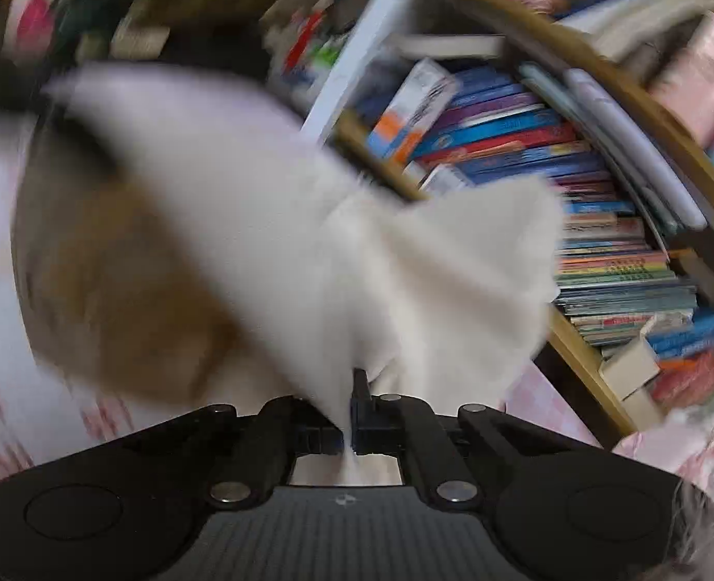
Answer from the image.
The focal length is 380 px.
How far do you reckon the point at column 621, row 100 is from the point at column 28, row 382?
A) 30.9 centimeters
B) 58.5 centimeters
B

How far do you reckon the point at column 125, row 421 is from the point at column 142, row 466?
A) 6.6 centimeters
B) 13.8 centimeters
B

How far do you reckon the point at column 310, row 119 is from the point at column 93, row 17?
A) 131.5 centimeters
B) 41.3 centimeters
C) 73.7 centimeters
D) 234.5 centimeters
B

Next: the point at column 310, row 119 or the point at column 142, row 466, which is closer to the camera?
A) the point at column 310, row 119
B) the point at column 142, row 466
B

which is deeper the point at column 621, row 100 or the point at column 622, row 305
A) the point at column 622, row 305
B) the point at column 621, row 100
A

What's the camera depth reading for the point at column 125, row 421?
A) 30.5 centimeters
B) 56.7 centimeters
C) 16.4 centimeters
C

Which is further off, the point at column 93, row 17 or the point at column 28, row 382?
A) the point at column 28, row 382
B) the point at column 93, row 17
B

